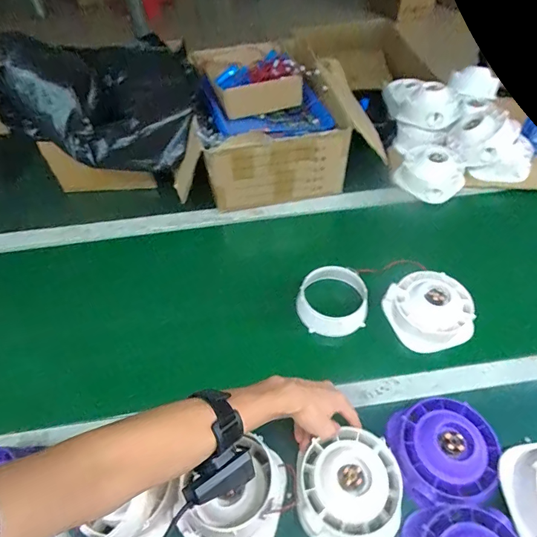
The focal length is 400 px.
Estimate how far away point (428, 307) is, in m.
0.675
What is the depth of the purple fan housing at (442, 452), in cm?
55.2
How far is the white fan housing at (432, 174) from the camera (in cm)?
90.5
